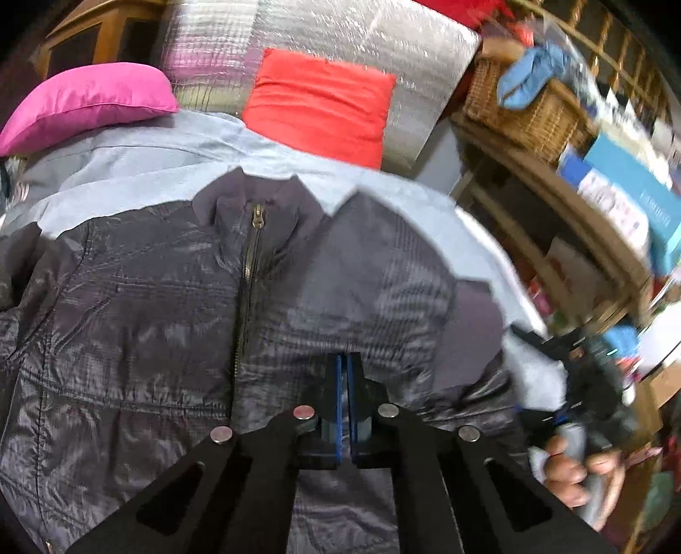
Prompt: I'd like to know how much farther the point at (370, 474) is than the point at (356, 440) from where the camera is. Measure in centimeters. Roughly is fine. Return JSON.
Response: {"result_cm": 7}

Prompt: Depth reading at the point at (392, 180) in centimeters? Roughly is fine. Return JSON.
Response: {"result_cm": 56}

Prompt: distance from camera to the point at (173, 415) in centimeters? Roughly is fine. Return JSON.
Response: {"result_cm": 13}

Prompt: Find the difference in distance from the camera, the point at (325, 163) versus the point at (125, 319). Measure in centimeters. Roughly is fine. Return JSON.
Response: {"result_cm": 35}

Prompt: Please determine how far apart the point at (392, 180) and the point at (173, 415) are. Measure in centimeters. Roughly is fine. Return JSON.
Response: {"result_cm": 59}

Prompt: please estimate depth for the point at (238, 346)
Measure in centimeters. Roughly is fine. Return JSON.
Response: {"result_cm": 18}

